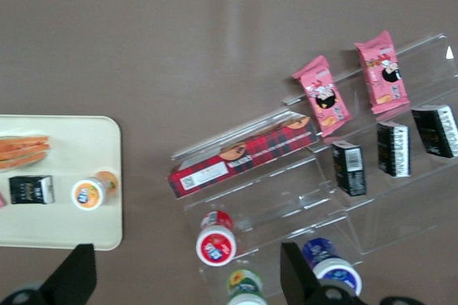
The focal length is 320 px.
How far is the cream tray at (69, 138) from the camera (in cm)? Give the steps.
Real span ~ 26.9 cm
Edges: (33, 247), (35, 115)
Span in pixels = sqrt((35 - 33)**2 + (247 - 115)**2) = 132 px
Distance from the camera = focal length * real span / span in pixels = 320 * 26.9 / 132 = 65.2 cm
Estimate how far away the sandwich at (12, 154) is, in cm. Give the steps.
Real span ~ 6.0 cm
Edges: (11, 136), (14, 167)
Span in pixels = sqrt((14 - 11)**2 + (167 - 136)**2) = 31 px
Distance from the camera = focal length * real span / span in pixels = 320 * 6.0 / 31 = 61.9 cm
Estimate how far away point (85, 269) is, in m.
0.13
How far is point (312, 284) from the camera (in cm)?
10.5
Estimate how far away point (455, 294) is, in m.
0.60
